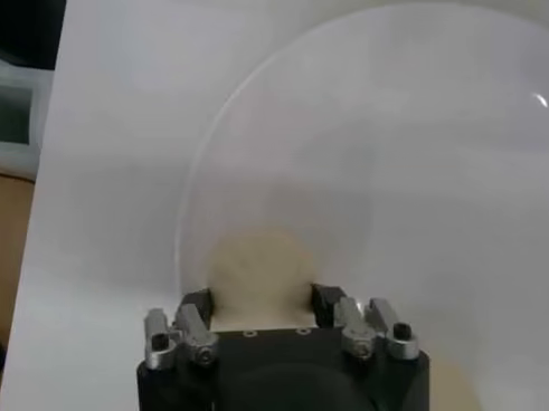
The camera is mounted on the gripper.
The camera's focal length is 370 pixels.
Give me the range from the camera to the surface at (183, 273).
approx. 241 millimetres

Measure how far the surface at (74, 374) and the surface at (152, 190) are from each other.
approx. 138 millimetres

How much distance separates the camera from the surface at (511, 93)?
approx. 260 millimetres

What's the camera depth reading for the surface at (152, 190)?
approx. 252 millimetres

